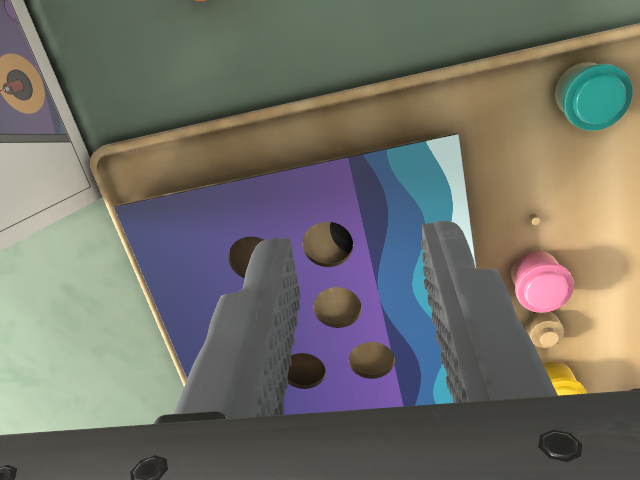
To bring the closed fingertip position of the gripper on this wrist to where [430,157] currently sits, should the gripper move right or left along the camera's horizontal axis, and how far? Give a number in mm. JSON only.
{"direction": "right", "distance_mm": 48}

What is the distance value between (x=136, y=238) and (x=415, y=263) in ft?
0.546

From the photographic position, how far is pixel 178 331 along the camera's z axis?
36.3cm

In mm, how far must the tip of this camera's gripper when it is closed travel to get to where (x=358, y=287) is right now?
180

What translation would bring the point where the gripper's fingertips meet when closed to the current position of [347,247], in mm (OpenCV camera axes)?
(6, -1, 192)

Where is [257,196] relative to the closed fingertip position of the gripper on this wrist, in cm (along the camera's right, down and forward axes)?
(-4.7, -3.1, 15.5)

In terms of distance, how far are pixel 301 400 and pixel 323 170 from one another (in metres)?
0.166

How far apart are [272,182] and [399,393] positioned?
0.553 ft

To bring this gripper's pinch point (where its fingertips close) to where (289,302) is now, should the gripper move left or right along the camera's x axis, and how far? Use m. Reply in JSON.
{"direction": "left", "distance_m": 0.019}

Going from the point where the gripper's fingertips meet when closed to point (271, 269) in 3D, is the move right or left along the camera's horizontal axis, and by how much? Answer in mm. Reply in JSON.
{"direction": "left", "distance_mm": 24}

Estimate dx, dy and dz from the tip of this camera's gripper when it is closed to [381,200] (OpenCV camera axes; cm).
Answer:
(2.3, -2.8, 15.2)

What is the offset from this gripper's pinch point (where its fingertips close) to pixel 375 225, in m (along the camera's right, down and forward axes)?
(0.021, -0.014, 0.159)

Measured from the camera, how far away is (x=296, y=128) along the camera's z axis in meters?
0.327

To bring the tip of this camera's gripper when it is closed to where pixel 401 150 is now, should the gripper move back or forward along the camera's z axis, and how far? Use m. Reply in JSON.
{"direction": "forward", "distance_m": 0.139}

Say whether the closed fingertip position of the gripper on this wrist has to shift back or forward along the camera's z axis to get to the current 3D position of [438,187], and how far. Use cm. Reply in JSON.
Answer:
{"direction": "forward", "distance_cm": 14.7}

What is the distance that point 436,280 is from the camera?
0.425 ft

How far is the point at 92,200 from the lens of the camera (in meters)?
0.344

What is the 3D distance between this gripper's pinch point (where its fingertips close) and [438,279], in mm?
38

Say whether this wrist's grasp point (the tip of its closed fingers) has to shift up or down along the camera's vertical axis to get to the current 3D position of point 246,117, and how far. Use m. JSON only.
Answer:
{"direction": "up", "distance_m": 0.075}

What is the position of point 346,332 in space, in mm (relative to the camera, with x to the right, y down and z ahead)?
(17, 59, 357)
